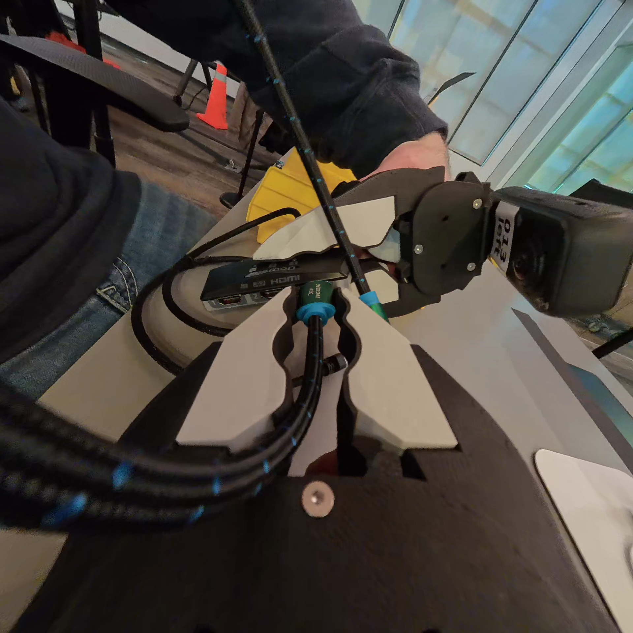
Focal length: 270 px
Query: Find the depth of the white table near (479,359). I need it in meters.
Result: About 0.370 m
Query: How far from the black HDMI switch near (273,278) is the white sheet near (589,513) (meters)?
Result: About 0.357 m
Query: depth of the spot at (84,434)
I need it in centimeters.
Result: About 4.8 cm
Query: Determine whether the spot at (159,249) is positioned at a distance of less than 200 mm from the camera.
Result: No
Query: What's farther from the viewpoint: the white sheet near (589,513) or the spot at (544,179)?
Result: The spot at (544,179)
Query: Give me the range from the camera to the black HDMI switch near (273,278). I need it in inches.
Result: About 6.2 in
